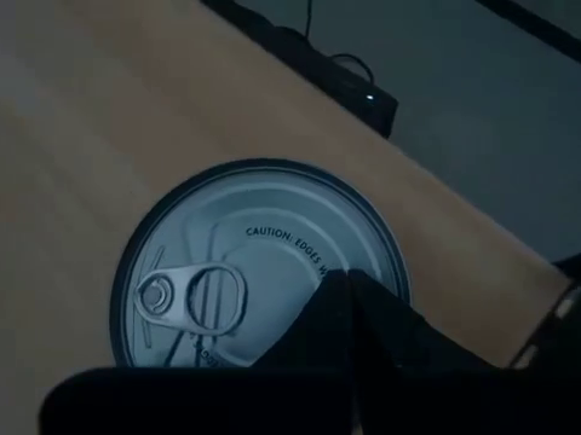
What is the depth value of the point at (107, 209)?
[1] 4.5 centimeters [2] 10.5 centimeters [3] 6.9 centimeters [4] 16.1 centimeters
[4]
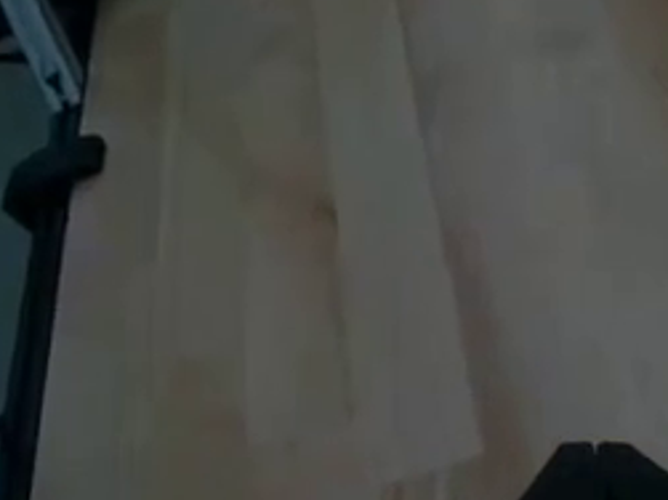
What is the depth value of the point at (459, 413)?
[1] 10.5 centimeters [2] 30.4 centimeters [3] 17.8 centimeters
[2]
